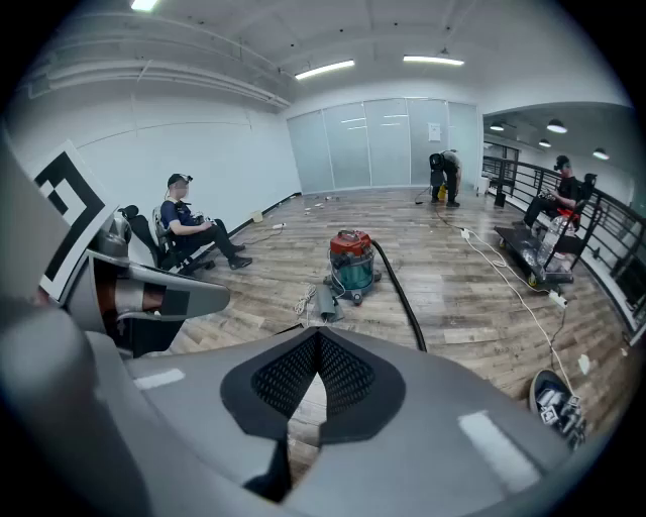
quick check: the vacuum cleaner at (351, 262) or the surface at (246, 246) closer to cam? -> The vacuum cleaner at (351, 262) is in front.
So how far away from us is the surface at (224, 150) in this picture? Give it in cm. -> That's 238.1 centimetres.
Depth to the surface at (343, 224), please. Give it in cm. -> Depth: 224.5 centimetres.
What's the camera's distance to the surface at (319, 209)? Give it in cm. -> Somewhere near 313.0 centimetres.
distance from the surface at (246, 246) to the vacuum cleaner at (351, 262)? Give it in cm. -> Somewhere around 186.4 centimetres.
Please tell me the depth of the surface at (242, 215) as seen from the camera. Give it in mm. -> The depth is 3065 millimetres.
